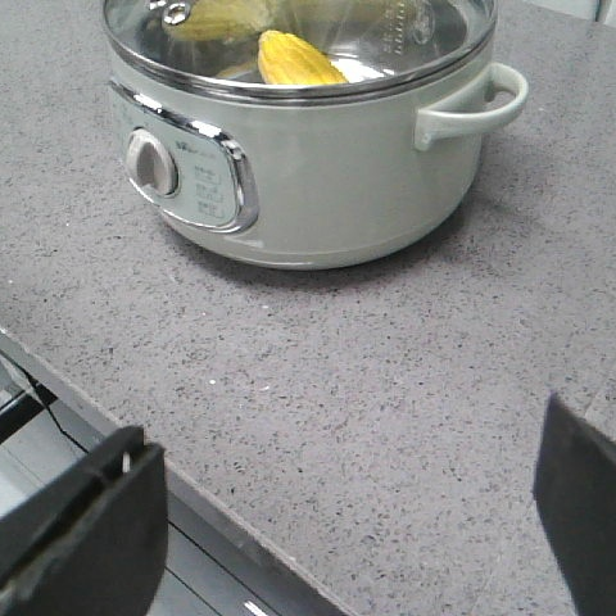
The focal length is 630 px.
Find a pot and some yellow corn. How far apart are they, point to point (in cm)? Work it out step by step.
Pot: pixel (275, 176), depth ≈ 34.1 cm
Yellow corn: pixel (291, 60), depth ≈ 43.4 cm
Gap across the image ≈ 9.6 cm
Depth gap = 43.4 − 34.1 = 9.3 cm
Distance = √(gap across the image² + depth gap²) = √(9.6² + 9.3²) = 13.4 cm
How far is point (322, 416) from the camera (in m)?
0.345
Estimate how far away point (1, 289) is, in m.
0.411
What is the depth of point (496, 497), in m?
0.314
